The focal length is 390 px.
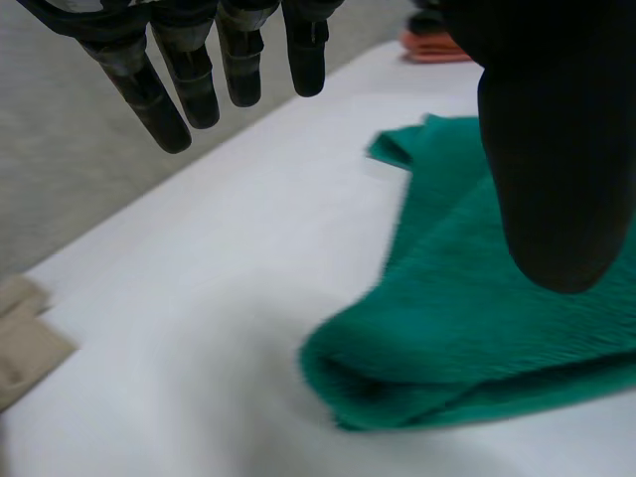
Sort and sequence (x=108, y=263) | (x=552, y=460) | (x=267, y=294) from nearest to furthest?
(x=552, y=460) → (x=267, y=294) → (x=108, y=263)

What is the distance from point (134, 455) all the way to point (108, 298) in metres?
0.207

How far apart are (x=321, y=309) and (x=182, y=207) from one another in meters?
0.322

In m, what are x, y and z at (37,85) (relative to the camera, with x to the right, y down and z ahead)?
(-0.377, -0.209, 0.518)

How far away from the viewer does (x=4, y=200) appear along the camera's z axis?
1.709ft

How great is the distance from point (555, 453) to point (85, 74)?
669 millimetres

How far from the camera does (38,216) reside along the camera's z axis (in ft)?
1.807

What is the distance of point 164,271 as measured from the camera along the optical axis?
0.406m

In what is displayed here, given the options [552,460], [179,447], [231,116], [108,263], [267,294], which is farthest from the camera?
[231,116]

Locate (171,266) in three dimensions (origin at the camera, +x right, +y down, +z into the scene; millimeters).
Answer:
(-155, 26, 410)

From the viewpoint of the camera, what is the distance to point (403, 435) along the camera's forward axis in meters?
0.199

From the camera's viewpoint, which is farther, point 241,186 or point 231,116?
point 231,116

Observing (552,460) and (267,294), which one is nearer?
(552,460)

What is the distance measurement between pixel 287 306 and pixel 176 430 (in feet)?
0.366

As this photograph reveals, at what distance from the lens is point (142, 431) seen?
0.828 feet

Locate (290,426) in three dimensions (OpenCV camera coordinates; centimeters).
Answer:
(-1.6, 10.6, 22.2)

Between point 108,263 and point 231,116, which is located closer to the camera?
point 108,263

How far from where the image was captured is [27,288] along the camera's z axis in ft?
1.444

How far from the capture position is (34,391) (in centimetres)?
31.8

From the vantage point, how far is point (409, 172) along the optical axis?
0.380 metres

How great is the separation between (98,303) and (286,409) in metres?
0.270

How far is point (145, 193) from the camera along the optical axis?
2.112 feet

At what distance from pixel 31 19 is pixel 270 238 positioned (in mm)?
446
